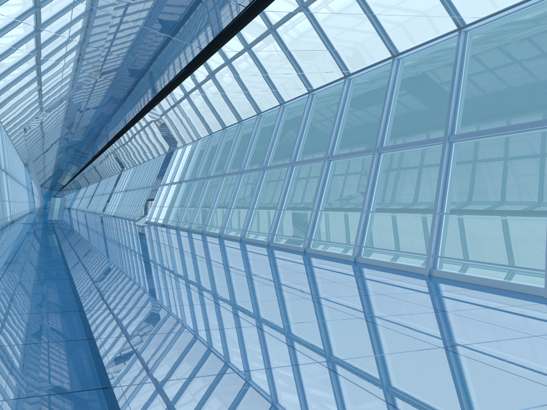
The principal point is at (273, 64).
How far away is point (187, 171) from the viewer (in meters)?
23.8

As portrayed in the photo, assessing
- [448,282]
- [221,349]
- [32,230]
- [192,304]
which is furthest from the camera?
[32,230]

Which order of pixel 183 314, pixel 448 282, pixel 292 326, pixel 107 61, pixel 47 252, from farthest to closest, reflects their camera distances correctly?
pixel 107 61 > pixel 47 252 > pixel 448 282 > pixel 183 314 > pixel 292 326

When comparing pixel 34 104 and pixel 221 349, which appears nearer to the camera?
pixel 221 349

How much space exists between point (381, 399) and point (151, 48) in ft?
23.3

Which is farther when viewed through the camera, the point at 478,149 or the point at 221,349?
the point at 478,149

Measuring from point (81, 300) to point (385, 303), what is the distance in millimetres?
3056

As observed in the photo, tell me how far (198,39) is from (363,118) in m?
40.1

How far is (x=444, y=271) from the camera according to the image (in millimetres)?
6907

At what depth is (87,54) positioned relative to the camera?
31.4 ft

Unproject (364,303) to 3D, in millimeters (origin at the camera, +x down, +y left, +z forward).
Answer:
(2489, -947, 4700)

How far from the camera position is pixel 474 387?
2.46 metres

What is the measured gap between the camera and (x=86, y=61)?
1000 centimetres

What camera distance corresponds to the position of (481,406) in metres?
2.22

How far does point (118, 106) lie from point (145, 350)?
11.1 meters

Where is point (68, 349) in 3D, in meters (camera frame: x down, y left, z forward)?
(1.82, 1.31, 2.88)

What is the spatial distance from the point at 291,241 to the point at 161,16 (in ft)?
102

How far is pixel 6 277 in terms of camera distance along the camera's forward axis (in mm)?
5544

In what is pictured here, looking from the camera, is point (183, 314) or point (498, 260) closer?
point (183, 314)

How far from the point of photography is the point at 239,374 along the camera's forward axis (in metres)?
2.54

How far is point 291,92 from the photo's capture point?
1359 cm

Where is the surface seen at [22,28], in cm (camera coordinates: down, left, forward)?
(-70, 497, 895)

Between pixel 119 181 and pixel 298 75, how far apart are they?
34.2 meters
